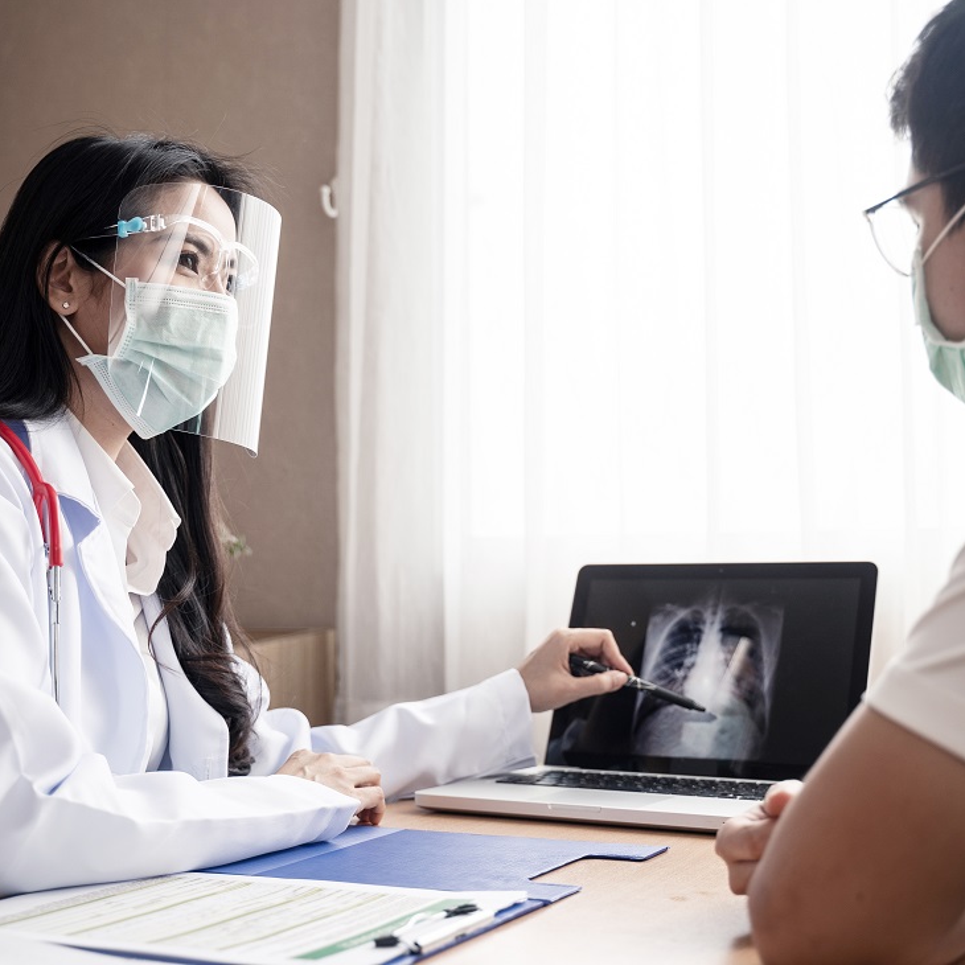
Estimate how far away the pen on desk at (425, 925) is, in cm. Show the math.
Opposite edges: (378, 948), (475, 903)
Actual size ≈ 7.0 cm
Size in pixels = √((475 - 378)² + (948 - 903)²) = 107 px
Focal length ≈ 1220 px
Depth = focal length · actual size / size in pixels = 1220 · 7.0 / 107 = 79.8 cm
